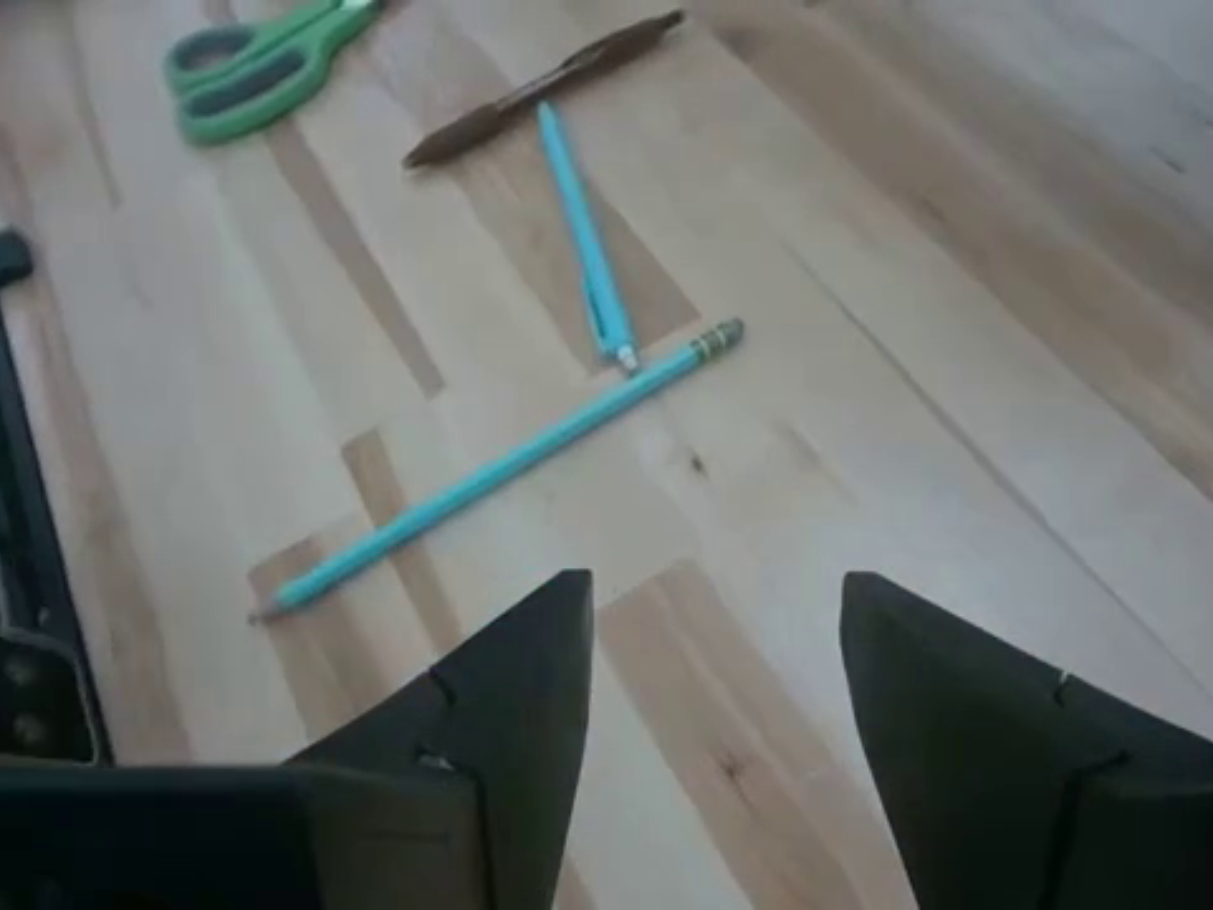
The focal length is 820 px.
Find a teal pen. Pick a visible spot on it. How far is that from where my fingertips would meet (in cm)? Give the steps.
Where the fingertips would meet: at (721, 600), depth ~ 10.9 cm
Teal pen: at (721, 339), depth ~ 28.6 cm
Ahead = object depth - fingertip depth = 28.6 - 10.9 = 17.7 cm
Right of the fingertips ~ 1.7 cm
Down from the fingertips ~ -6.0 cm
Distance = sqrt(ahead**2 + right**2 + down**2) = sqrt(17.7**2 + 1.7**2 + (-6.0)**2) = 18.8 cm
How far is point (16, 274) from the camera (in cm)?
34.1
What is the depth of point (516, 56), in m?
0.374
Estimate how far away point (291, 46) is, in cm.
38.1
